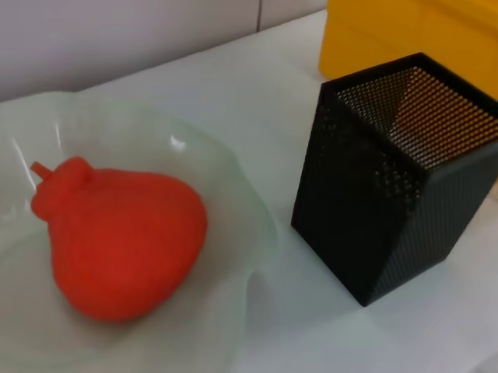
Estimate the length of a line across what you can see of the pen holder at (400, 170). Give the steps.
Actual size ≈ 13.0 cm
Edge pixels: (324, 263), (449, 71)
Apparent size = √((449 - 324)² + (263 - 71)²) = 229 px
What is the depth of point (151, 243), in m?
0.236
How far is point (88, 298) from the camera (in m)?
0.231
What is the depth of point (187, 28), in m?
0.440
